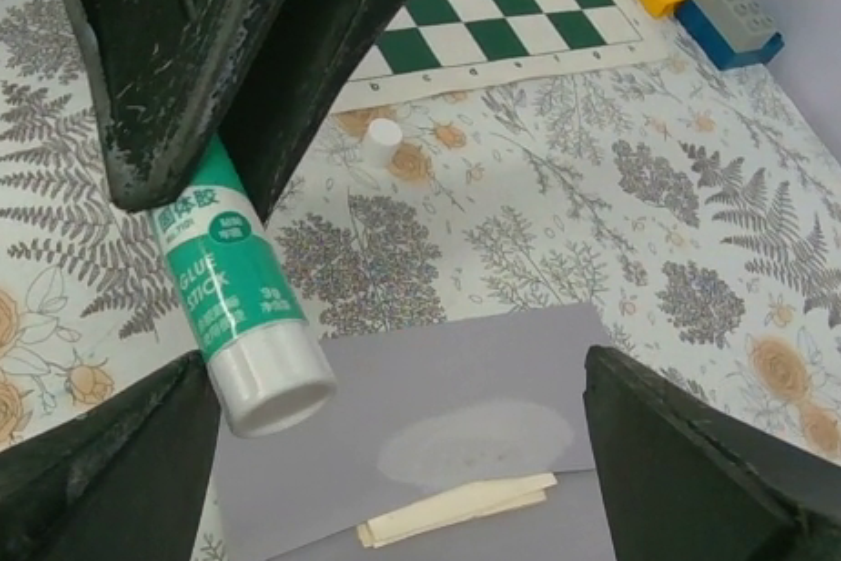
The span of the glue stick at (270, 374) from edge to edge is 0.017 meters.
